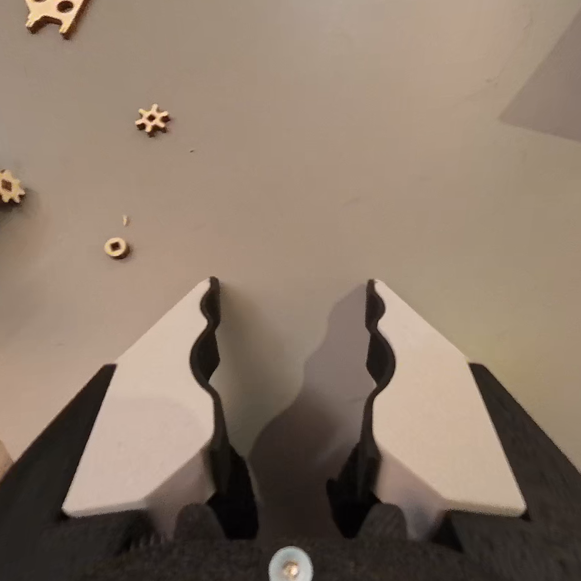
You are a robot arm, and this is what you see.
As the crow flies, the surface at [549, 104] to the surface at [233, 13] is 16.9 cm.
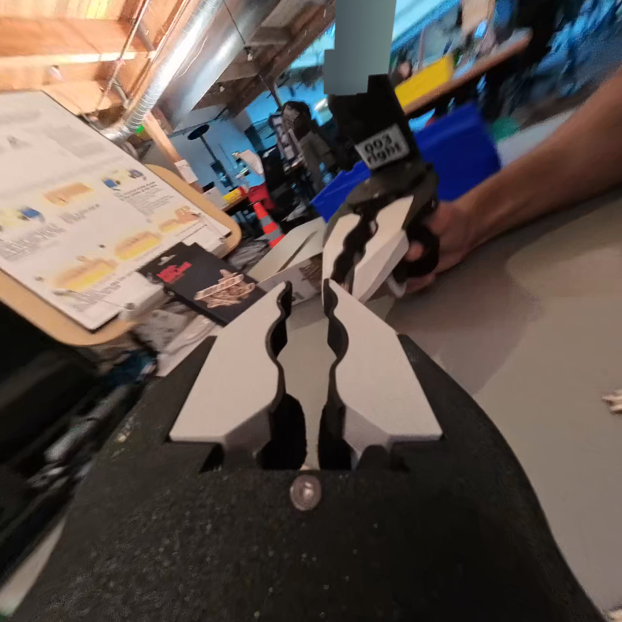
As the crow flies, the surface at [91, 240] to the surface at [254, 216] is 471.8 cm.
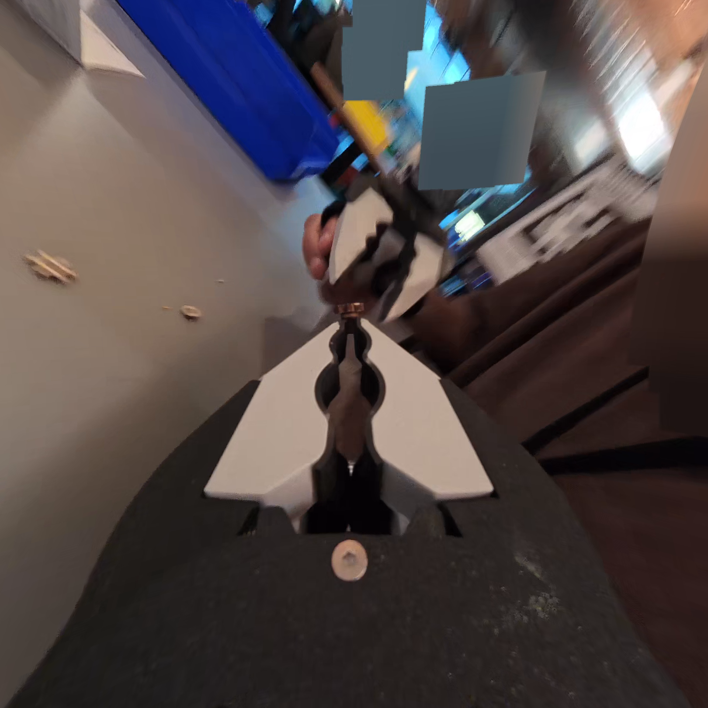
As the crow flies, the surface at [288, 552] to the surface at [690, 450] is 23.8 cm.
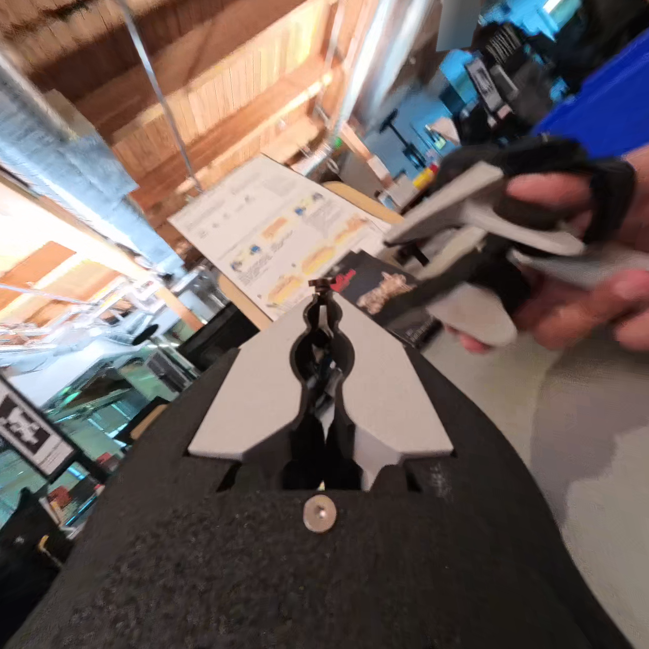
As the crow flies, the surface at [106, 99] to the surface at [168, 468] is 378.3 cm.
